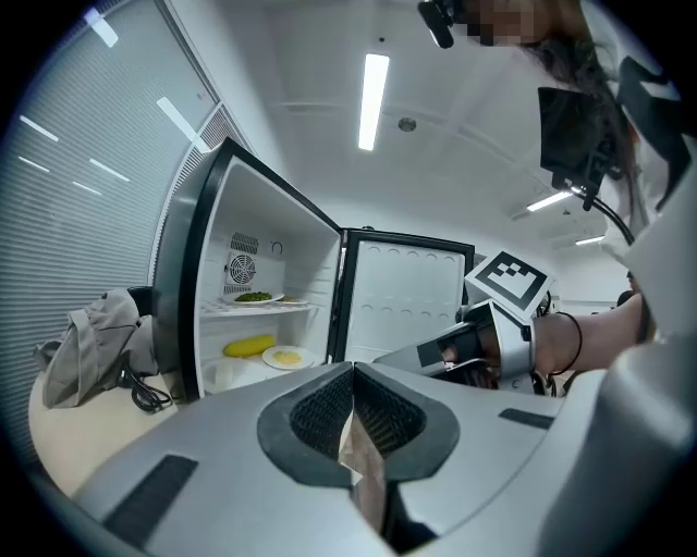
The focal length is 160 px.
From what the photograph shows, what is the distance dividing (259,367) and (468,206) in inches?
157.34

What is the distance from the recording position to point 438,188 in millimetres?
2789

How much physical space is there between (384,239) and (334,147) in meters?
3.100

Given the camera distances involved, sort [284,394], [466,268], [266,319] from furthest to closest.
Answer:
[266,319] > [466,268] > [284,394]

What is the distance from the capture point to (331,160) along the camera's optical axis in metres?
2.873

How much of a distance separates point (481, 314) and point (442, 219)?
3.414 m

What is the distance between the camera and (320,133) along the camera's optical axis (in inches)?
87.58

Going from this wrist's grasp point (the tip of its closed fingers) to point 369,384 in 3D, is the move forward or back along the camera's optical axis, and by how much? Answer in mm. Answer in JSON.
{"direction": "back", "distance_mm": 25}

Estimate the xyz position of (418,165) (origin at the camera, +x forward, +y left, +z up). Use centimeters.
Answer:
(269.5, -134.8, 223.0)

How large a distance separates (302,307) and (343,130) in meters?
3.034

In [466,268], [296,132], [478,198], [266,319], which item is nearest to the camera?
[466,268]

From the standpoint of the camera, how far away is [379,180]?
283.7 cm

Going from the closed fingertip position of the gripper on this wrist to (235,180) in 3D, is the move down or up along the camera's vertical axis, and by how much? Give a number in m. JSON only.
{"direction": "up", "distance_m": 0.223}

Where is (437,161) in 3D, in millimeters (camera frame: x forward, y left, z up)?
(2467, -1635, 2216)

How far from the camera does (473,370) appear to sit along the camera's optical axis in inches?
4.28

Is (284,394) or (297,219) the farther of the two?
(297,219)

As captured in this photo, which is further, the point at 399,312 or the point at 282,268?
the point at 282,268

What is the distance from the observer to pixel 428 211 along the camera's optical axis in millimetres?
2827

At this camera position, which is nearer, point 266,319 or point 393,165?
point 266,319

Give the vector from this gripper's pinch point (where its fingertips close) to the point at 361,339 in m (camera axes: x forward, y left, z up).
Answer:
(0.368, -0.027, -0.128)

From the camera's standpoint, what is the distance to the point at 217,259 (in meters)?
0.353

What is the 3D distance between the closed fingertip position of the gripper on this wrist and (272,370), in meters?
0.379

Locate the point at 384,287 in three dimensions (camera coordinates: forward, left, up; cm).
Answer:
(48.6, -10.6, -2.3)

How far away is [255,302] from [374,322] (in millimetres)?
327

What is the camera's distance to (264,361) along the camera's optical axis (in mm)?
397

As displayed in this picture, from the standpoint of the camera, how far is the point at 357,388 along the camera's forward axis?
0.312ft

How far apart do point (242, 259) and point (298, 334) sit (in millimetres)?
300
